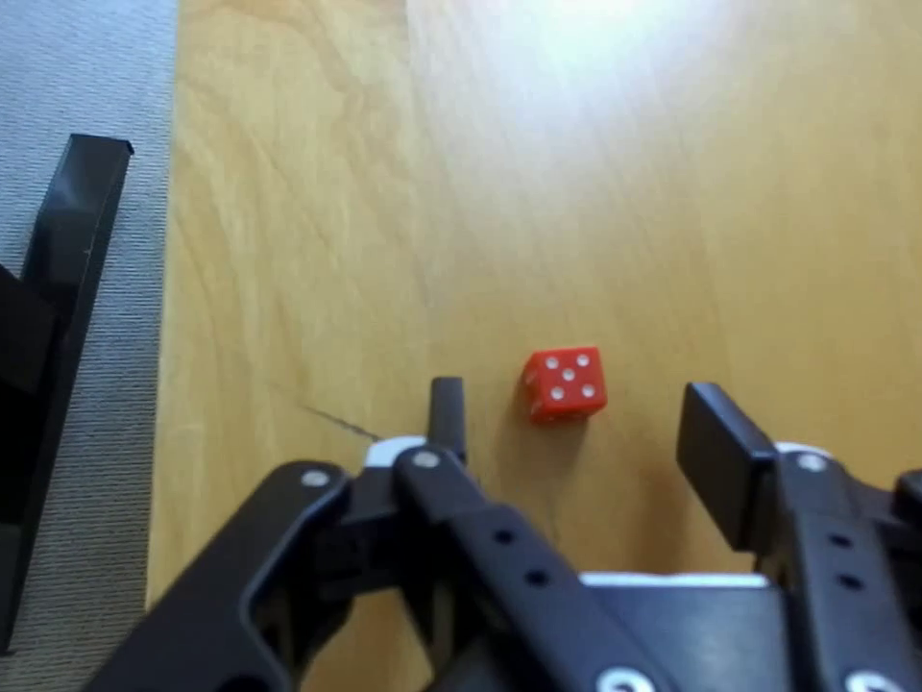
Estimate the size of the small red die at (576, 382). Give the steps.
True size: about 1.8 cm
Opposite edges: (527, 388), (603, 379)
Size in the image = sqrt((603 - 527)^2 + (388 - 379)^2) = 77 px
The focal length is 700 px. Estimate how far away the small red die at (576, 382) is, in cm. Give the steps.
Distance = focal length * true size / size in the image = 700 * 1.8 / 77 = 16.4 cm
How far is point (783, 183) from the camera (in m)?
0.207
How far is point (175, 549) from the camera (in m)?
0.161
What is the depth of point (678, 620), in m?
0.089
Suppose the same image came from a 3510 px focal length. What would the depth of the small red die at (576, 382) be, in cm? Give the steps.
Distance = focal length * true size / size in the image = 3510 * 1.8 / 77 = 82.1 cm
